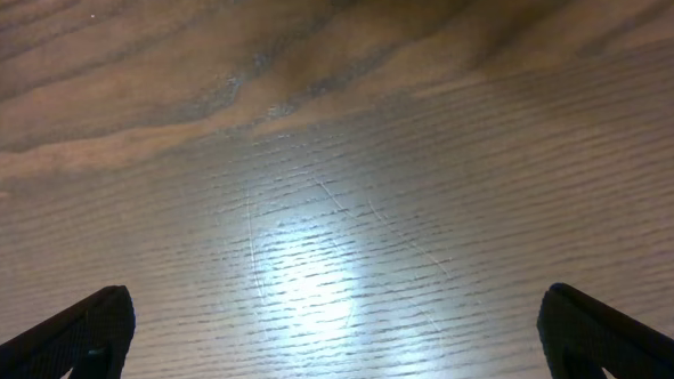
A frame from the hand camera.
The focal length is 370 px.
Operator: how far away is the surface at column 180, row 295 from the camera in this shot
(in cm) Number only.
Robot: 20.2
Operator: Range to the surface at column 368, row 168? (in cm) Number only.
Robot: 16.8
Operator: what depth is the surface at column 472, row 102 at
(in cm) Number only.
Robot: 15.4
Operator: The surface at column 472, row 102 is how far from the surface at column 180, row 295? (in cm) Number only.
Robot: 17.7
